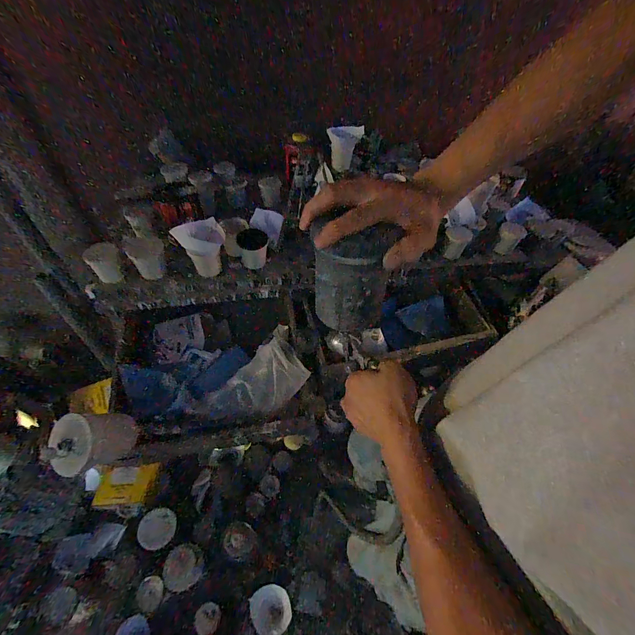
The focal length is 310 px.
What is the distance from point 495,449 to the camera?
24.9 cm

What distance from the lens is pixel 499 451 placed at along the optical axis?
245mm

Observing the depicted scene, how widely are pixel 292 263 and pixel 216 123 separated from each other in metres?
0.403

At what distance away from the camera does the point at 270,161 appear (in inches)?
36.07

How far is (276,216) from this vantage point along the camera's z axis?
814 mm

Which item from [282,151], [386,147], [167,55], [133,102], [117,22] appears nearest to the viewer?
[117,22]

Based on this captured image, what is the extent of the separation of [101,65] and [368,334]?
74.0cm

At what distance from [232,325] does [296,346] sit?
0.177 m

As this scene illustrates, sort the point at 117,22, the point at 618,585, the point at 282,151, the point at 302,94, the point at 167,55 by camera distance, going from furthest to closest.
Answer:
the point at 282,151
the point at 302,94
the point at 167,55
the point at 117,22
the point at 618,585

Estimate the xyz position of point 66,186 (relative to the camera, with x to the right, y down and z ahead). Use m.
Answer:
(-0.516, -0.269, 0.635)

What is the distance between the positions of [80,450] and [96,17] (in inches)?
29.72

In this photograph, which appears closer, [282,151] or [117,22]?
[117,22]

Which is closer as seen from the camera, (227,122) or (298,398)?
(298,398)

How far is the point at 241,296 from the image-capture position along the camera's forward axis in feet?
2.621

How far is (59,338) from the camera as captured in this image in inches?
26.38

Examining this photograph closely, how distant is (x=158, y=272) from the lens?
0.739m

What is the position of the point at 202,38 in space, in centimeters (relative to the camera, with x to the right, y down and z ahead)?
(-21.1, -51.2, 56.7)

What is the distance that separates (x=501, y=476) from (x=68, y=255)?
2.766 feet

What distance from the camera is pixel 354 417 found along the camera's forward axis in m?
0.374

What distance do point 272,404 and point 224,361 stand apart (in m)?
0.194

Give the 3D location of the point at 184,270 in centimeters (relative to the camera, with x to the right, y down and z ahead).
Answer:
(-32.4, -11.3, 75.2)

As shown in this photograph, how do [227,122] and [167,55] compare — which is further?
[227,122]

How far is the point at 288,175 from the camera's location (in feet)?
3.174
